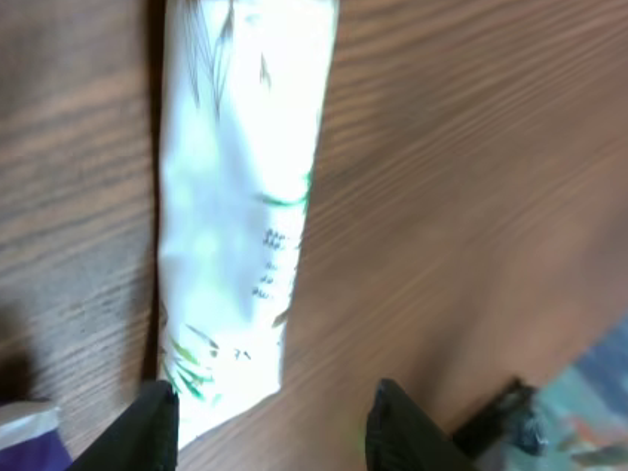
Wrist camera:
**Question:** Checking: how far is pixel [259, 91] from pixel [159, 152] in cm?
**Answer:** about 5.8 cm

**Question:** Checking: how far is pixel [266, 198] from pixel [597, 342] in cm?
**Answer:** about 52.7 cm

**Question:** Checking: how far is pixel [305, 245] from pixel [530, 388] in cm?
**Answer:** about 33.4 cm

**Question:** What is the distance between the camera and pixel [305, 245] in cm?
**Answer:** about 23.4 cm

**Question:** Give me the range from the camera to pixel [266, 198]. Use cm.
**Answer:** about 14.9 cm

